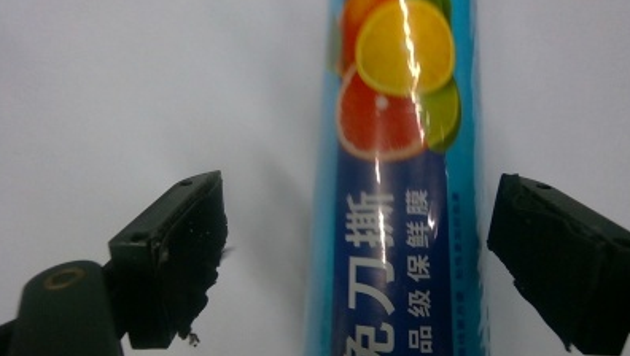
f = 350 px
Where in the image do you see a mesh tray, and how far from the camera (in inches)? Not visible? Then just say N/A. N/A
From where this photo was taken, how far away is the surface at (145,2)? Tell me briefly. Along the camera's viewing axis, the surface at (145,2) is 6.6 inches out.
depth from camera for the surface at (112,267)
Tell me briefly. The range from the camera to the surface at (112,267) is 2.5 inches.
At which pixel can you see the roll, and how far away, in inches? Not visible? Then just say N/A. (395,193), 3.9 inches
